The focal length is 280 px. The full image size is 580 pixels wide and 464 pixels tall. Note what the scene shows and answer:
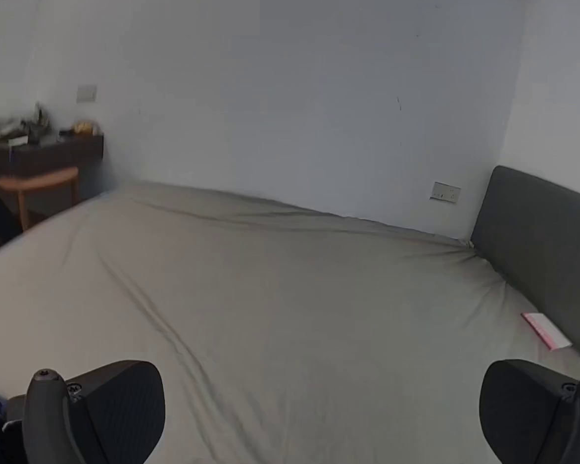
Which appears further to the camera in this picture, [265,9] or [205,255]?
[265,9]

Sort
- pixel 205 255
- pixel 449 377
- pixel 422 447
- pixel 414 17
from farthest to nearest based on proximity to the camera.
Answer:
pixel 414 17 > pixel 205 255 > pixel 449 377 > pixel 422 447

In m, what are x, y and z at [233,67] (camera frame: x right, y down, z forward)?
(-0.297, -0.807, 1.224)

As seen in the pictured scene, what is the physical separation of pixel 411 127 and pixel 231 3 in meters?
1.131

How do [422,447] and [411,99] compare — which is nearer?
[422,447]

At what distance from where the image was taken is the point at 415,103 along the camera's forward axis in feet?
4.005

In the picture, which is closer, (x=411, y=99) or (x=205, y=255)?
(x=205, y=255)

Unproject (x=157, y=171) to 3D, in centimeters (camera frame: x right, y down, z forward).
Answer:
(-74.8, -32.9, 144.9)

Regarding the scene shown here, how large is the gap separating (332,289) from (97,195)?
1.576m

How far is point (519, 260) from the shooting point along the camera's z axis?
3.235ft

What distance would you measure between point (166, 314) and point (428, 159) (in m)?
1.369

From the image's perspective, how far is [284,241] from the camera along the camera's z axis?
106.7 centimetres

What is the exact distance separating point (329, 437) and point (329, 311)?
1.175 feet

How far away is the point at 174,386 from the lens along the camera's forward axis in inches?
16.98

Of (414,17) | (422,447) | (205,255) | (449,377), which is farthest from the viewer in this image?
(414,17)

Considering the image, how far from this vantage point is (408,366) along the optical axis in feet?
1.827

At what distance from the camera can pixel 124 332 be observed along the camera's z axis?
51.4 centimetres

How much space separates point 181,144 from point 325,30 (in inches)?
36.66

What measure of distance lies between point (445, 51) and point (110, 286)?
170.6 cm

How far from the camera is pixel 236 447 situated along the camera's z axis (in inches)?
13.67

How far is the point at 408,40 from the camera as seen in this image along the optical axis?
1.101 m

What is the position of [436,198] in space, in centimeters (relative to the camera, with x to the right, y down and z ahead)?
(80.0, -18.3, 139.6)

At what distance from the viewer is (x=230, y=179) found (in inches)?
56.64
